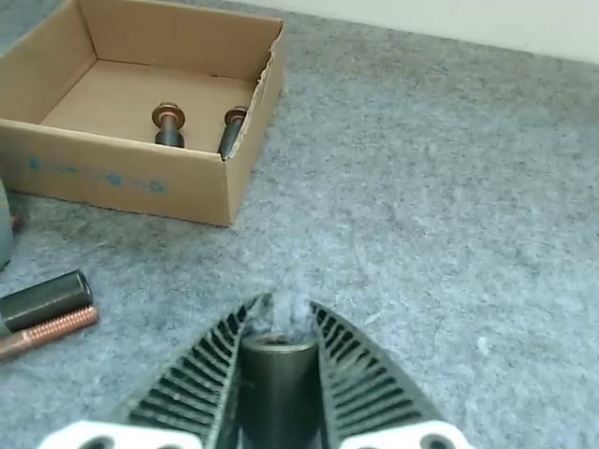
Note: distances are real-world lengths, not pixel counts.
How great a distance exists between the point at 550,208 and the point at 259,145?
185 millimetres

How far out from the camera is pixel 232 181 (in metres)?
0.220

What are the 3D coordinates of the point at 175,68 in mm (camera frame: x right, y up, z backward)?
(-104, 120, -326)

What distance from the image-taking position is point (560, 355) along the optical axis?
0.199 meters

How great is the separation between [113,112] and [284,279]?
0.177 meters

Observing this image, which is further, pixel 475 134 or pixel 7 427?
pixel 475 134

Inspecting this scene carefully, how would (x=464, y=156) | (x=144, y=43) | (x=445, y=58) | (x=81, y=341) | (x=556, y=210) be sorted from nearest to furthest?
(x=81, y=341) < (x=556, y=210) < (x=464, y=156) < (x=144, y=43) < (x=445, y=58)

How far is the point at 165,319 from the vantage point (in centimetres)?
20.1

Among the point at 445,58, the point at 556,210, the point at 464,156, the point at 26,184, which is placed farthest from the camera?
the point at 445,58

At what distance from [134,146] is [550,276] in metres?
0.224

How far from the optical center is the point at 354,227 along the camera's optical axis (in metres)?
0.243

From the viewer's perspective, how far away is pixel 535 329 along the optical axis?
20.7 cm

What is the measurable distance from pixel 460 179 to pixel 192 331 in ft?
0.616

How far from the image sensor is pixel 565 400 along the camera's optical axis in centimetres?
18.6

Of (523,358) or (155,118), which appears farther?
(155,118)

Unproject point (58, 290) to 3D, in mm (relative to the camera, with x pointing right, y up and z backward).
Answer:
(-114, -30, -191)

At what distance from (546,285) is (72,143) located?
0.820 ft

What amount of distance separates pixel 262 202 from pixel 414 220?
0.090 m

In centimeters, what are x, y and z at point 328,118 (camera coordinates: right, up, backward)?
(1.3, 7.7, -30.7)

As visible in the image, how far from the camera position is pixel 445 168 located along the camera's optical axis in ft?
0.914

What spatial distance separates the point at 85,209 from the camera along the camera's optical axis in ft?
0.788

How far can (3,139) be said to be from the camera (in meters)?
0.210

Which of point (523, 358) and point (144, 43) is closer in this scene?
point (523, 358)
